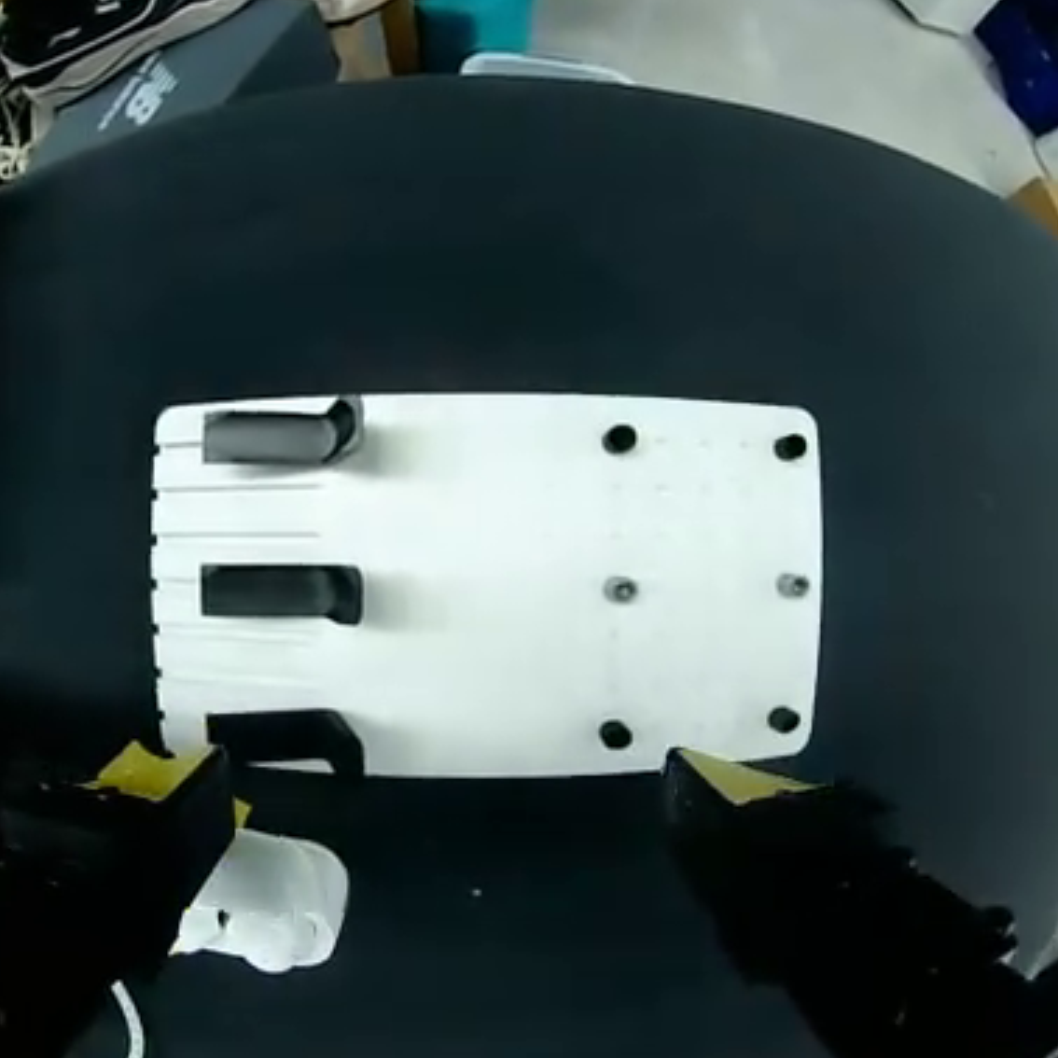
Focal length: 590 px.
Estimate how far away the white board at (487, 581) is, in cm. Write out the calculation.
Real size ≈ 15.7 cm
Opposite edges: (487, 396), (487, 773)
Size in the image = 773 − 396 = 377 px
Distance = focal length × real size ÷ size in the image = 590 × 15.7 ÷ 377 = 24.6 cm
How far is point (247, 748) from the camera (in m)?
0.214
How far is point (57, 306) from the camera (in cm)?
25.5
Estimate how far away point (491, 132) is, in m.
0.245
